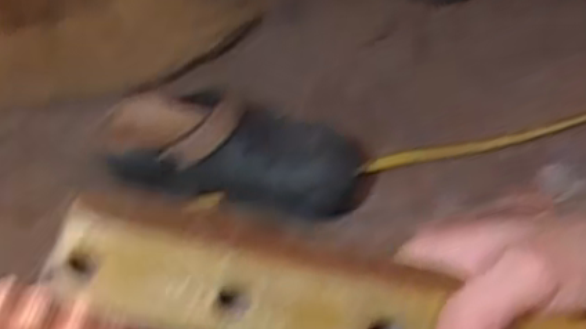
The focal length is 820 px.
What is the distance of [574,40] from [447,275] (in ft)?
1.867

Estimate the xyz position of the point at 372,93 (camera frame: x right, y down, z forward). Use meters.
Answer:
(0.070, -0.064, 0.774)

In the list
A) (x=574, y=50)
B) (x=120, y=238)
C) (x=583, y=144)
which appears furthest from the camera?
(x=574, y=50)

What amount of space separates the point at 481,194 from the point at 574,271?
0.398 m

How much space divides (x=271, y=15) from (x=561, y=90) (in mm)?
285

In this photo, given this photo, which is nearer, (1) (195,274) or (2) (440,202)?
(1) (195,274)

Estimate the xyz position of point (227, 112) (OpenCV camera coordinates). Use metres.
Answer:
(-0.051, -0.040, 0.634)

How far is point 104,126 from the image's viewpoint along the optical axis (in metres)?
0.672

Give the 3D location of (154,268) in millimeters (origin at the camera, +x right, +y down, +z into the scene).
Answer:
(-52, 39, 302)

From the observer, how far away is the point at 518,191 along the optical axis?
0.704 metres

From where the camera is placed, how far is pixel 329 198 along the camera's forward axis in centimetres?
66.6

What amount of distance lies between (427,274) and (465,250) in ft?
0.058

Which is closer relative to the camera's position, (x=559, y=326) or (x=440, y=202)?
(x=559, y=326)

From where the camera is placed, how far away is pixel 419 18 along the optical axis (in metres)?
0.838

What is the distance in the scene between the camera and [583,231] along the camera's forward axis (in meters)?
0.324

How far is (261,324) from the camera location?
314 millimetres

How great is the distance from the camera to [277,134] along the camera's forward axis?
645mm

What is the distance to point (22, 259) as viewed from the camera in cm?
59.1

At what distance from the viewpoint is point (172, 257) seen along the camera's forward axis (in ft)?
0.986

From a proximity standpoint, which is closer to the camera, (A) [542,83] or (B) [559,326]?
(B) [559,326]

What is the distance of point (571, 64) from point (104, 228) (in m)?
0.630

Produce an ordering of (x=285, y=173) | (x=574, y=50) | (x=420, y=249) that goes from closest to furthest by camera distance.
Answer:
(x=420, y=249) < (x=285, y=173) < (x=574, y=50)

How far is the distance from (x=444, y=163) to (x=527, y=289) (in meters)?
0.410
